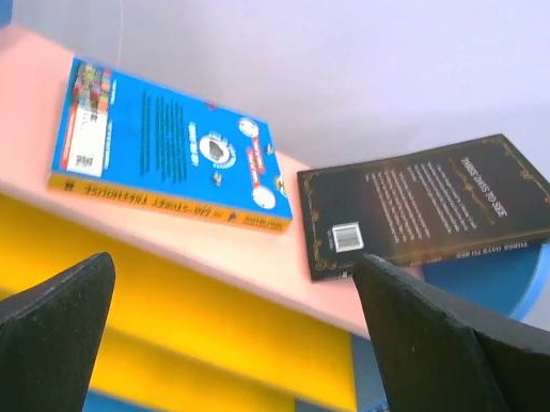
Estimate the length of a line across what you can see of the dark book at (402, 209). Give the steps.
Physical size ≈ 21.2 cm
Edge pixels: (304, 226), (548, 184)
Apparent size = sqrt((548 - 304)^2 + (226 - 184)^2) = 248 px
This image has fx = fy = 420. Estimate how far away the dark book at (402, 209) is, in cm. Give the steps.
Depth = focal length * physical size / apparent size = 420 * 21.2 / 248 = 35.9 cm
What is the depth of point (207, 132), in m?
0.405
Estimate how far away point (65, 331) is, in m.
0.109
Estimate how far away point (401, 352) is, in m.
0.116
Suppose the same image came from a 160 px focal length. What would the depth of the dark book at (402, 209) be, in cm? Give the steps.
Depth = focal length * physical size / apparent size = 160 * 21.2 / 248 = 13.7 cm
